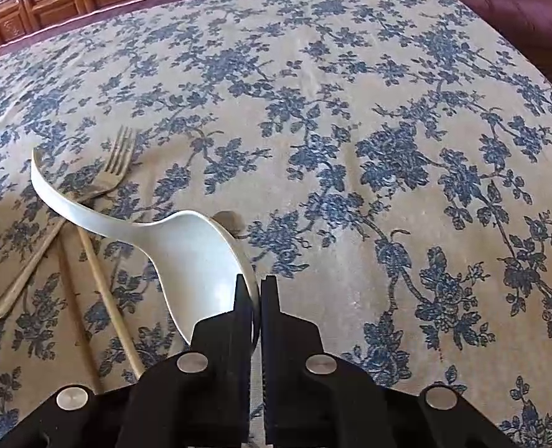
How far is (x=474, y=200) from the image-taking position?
0.214 m

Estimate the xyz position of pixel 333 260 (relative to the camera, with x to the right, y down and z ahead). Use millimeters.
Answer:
(31, 19, 203)

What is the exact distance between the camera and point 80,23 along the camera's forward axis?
0.993 meters

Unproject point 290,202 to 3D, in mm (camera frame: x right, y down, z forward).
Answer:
(9, -13, 233)

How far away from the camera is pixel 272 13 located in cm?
45.5

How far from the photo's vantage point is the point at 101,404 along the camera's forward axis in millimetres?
70

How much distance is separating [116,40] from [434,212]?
50.3 cm

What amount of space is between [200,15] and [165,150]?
1.052 feet

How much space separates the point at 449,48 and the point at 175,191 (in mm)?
312

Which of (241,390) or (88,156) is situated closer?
(241,390)

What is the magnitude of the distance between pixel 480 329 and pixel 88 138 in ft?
1.102

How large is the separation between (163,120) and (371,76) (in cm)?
18.7

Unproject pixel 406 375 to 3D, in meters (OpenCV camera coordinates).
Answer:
(0.059, 0.069, 0.157)

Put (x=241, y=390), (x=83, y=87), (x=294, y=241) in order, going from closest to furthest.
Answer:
(x=241, y=390)
(x=294, y=241)
(x=83, y=87)

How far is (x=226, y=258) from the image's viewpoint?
138 mm

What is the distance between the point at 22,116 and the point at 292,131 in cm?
33.9

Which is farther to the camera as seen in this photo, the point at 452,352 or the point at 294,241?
the point at 294,241

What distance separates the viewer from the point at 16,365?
0.578ft

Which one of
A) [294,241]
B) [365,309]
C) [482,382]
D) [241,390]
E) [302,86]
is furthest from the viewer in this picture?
[302,86]

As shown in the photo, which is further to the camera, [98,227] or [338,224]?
[338,224]

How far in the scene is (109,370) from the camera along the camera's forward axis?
0.572 feet

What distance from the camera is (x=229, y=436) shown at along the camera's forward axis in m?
0.069

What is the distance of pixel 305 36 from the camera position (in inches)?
15.26
